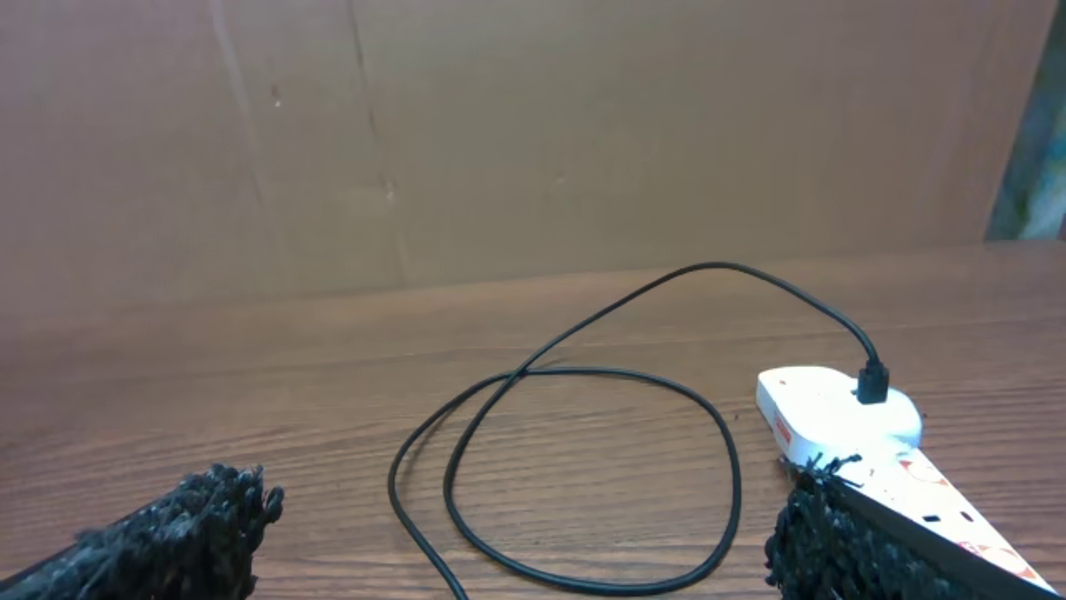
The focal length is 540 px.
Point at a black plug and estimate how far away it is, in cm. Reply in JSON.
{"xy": [871, 392], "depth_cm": 29.1}
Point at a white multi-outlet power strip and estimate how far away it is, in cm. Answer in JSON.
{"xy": [830, 427], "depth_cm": 28.9}
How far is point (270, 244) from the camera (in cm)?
63.7
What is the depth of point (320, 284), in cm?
65.8
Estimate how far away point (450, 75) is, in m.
0.556
